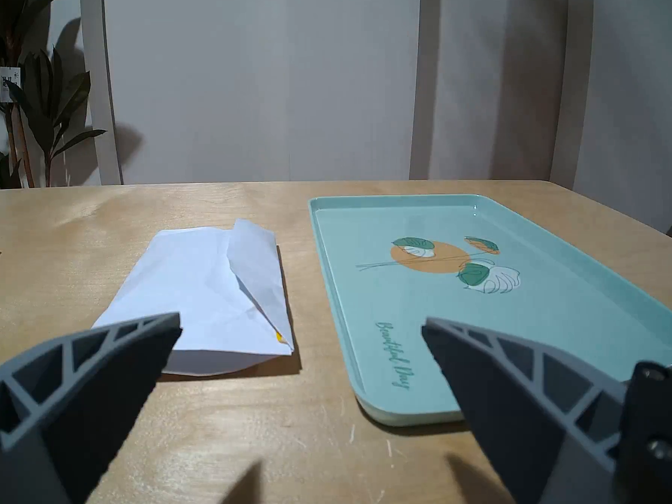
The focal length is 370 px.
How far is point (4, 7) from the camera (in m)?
1.028
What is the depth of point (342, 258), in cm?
33.9
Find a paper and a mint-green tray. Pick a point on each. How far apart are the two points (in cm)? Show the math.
Paper: pixel (218, 276), depth ≈ 24.7 cm
Mint-green tray: pixel (475, 262), depth ≈ 32.3 cm
Gap across the image ≈ 21.5 cm
Depth gap = 32.3 - 24.7 = 7.6 cm
Straight-line distance = √(gap across the image² + depth gap²) = √(21.5² + 7.6²) = 22.8 cm
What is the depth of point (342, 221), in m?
0.430
